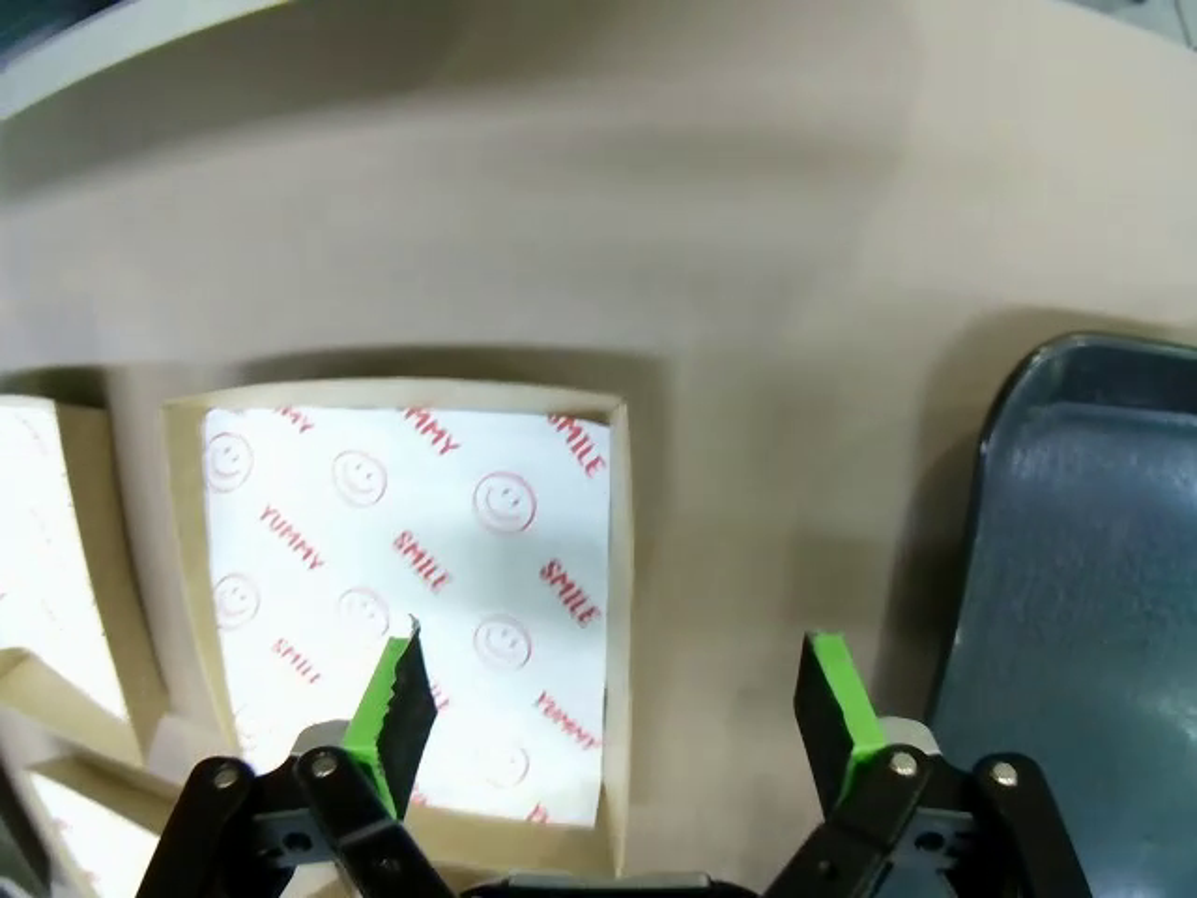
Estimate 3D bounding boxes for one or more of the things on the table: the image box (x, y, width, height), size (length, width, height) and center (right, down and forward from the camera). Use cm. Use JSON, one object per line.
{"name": "brown cardboard box", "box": [165, 380, 467, 501], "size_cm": [15.8, 14.0, 2.0], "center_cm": [-6.1, 6.0, 18.7]}

